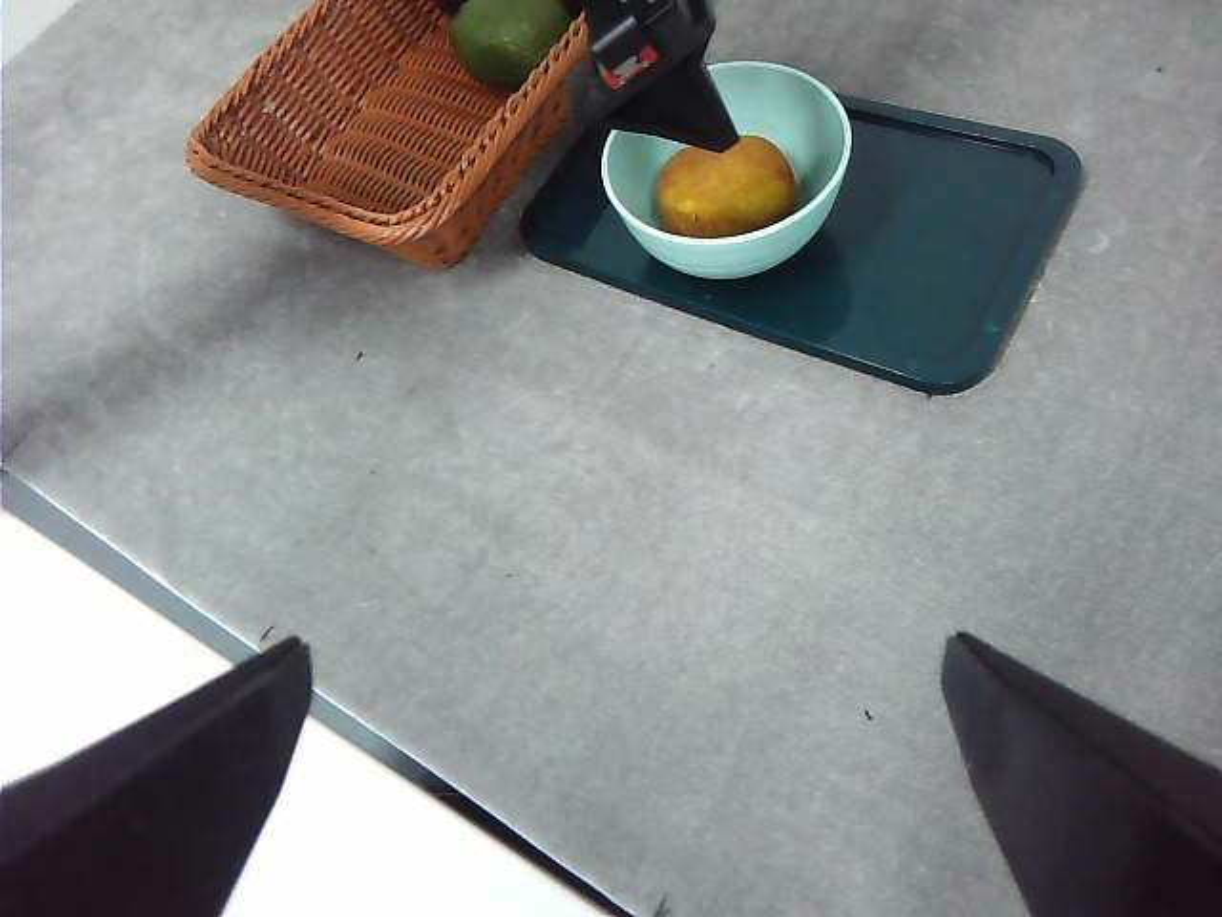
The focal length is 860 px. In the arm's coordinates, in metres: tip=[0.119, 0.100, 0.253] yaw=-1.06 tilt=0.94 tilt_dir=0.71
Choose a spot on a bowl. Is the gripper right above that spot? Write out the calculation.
Bowl: at (778, 104)
Going straight down, the gripper lands at: (785, 862)
Offset right in the image ~ 0.032 m
Offset up in the image ~ 0.349 m
Image right, in the arm's axes = (cos(yaw), sin(yaw)) = (cos(-1.06), sin(-1.06)) = (0.489, -0.872)
Image up, in the arm's axes = (-sin(yaw), cos(yaw)) = (0.872, 0.489)
Move = offset right * image right + offset up * image up = 0.032 * (0.489, -0.872) + 0.349 * (0.872, 0.489) = (0.320, 0.143) m
New position = tip + move = (0.119, 0.100) + (0.320, 0.143) = (0.439, 0.243) m
Length of the move = sqrt(0.320**2 + 0.143**2) = 0.350 m
Lined up (within 0.02 m)? 0.350 >= 0.02, so no
